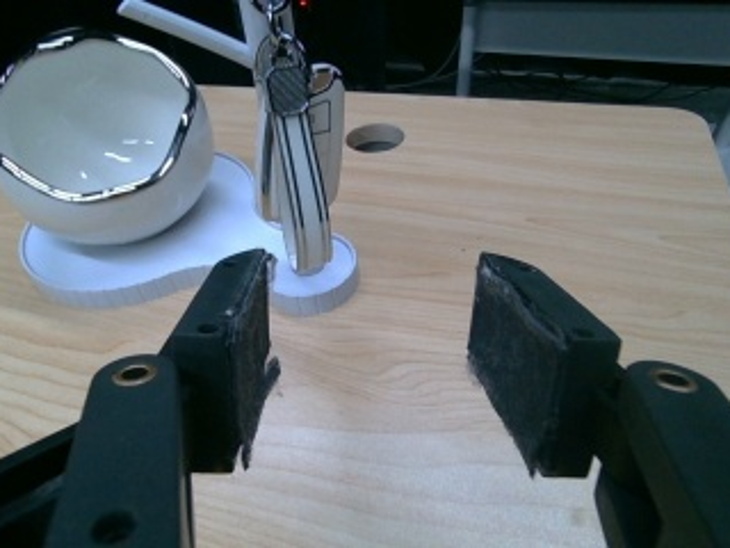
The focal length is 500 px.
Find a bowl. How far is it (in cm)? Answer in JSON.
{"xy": [96, 135], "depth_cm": 34.7}
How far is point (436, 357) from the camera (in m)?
0.25
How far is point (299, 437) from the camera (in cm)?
22.8
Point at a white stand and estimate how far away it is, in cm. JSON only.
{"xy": [94, 277], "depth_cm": 30.8}
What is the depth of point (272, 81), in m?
0.19
